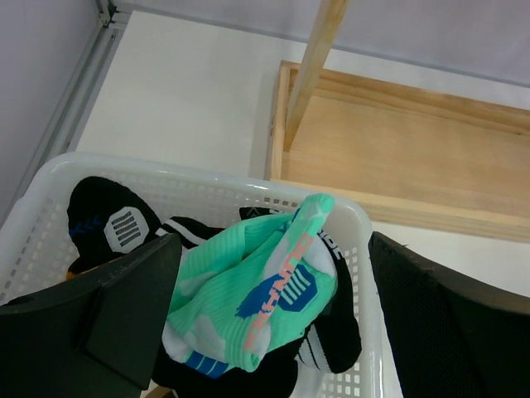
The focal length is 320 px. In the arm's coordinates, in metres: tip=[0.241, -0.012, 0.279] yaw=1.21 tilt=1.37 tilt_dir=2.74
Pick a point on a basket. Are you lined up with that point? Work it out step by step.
Basket: at (37, 249)
Spot straight below the gripper: (246, 296)
Error right in the picture ≈ -0.192 m
Error up in the picture ≈ 0.046 m
Picture right, in the arm's axes = (cos(yaw), sin(yaw)) = (cos(1.21), sin(1.21)) = (0.353, 0.936)
Picture up, in the arm's axes = (-sin(yaw), cos(yaw)) = (-0.936, 0.353)
Move = error right × picture right + error up × picture up = -0.192 × (0.353, 0.936) + 0.046 × (-0.936, 0.353) = (-0.111, -0.163) m
Target = tip + move = (0.241, -0.012) + (-0.111, -0.163) = (0.130, -0.175) m
Length of the move = √((-0.111)² + (-0.163)²) = 0.197 m
Lined up (within 0.02 m)? 0.197 ≥ 0.02, so no
